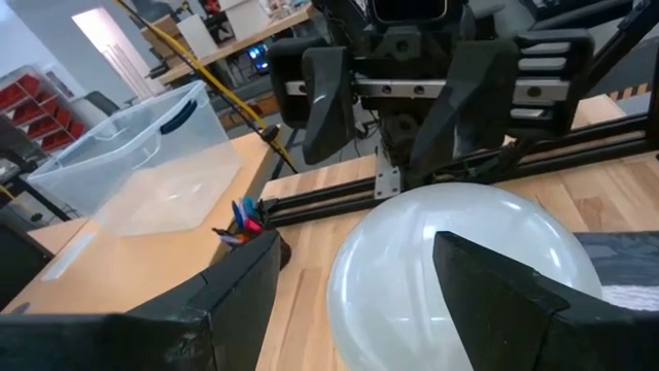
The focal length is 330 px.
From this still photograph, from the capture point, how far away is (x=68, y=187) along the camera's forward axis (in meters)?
0.785

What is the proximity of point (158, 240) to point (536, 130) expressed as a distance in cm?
88.4

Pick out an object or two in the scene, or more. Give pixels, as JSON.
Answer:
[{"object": "globe", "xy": [396, 270]}]

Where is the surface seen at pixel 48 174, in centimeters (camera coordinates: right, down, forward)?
(-65.8, -3.0, 76.5)

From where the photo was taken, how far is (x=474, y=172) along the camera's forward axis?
54.1cm

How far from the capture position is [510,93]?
19.2cm

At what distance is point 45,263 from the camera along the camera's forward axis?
1007 mm

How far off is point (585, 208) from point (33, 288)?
1.320 metres

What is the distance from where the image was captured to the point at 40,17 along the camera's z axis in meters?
3.698

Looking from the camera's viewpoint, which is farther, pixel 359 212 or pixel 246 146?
pixel 246 146

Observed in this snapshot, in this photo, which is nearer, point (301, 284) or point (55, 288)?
point (301, 284)

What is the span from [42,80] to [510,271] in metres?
5.148

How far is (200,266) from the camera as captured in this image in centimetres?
69.6

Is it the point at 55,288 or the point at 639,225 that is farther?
the point at 55,288

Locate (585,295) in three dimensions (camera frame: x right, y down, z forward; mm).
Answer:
(49, 21, 64)

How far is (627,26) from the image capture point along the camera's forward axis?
1.241ft

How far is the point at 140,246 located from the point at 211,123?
37.8 cm

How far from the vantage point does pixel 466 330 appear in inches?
3.39
